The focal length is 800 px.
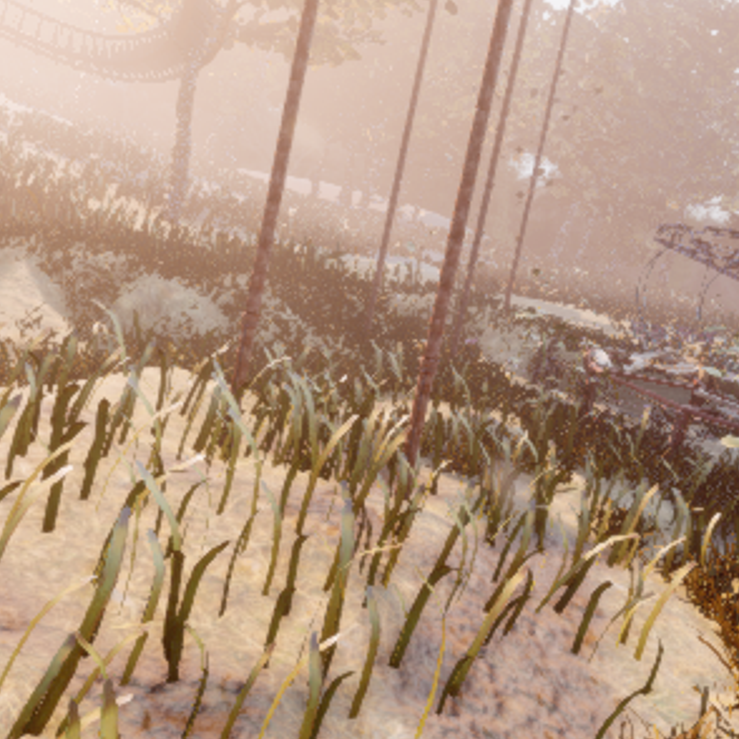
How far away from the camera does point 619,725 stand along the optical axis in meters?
6.09

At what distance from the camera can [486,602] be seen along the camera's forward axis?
267 inches

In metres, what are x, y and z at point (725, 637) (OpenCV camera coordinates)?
(3.31, 2.43, 7.68)

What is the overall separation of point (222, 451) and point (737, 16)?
72.2 meters

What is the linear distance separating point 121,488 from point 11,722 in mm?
2968

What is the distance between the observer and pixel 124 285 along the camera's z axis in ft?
51.3

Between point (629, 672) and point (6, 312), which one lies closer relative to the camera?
point (629, 672)

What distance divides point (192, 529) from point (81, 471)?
108 centimetres

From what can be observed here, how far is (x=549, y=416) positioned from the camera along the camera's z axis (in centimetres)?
1126

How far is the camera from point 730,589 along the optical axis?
815 centimetres

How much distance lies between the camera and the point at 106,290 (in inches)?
603

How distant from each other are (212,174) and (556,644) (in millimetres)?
54685

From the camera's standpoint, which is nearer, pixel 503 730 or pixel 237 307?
pixel 503 730

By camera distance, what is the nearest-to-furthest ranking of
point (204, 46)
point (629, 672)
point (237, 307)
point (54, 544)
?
point (54, 544) < point (629, 672) < point (237, 307) < point (204, 46)

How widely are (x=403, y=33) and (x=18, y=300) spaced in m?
59.4

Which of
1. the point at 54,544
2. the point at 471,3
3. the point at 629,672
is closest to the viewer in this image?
the point at 54,544

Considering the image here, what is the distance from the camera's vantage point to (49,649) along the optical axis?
4.64 meters

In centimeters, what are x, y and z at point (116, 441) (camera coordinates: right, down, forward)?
(-233, 62, 764)

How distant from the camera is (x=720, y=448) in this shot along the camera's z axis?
1566cm

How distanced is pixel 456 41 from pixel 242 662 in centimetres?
7041

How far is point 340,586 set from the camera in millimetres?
4905

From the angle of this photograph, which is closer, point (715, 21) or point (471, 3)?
point (715, 21)

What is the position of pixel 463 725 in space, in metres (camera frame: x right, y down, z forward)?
(0.59, 2.17, 5.25)
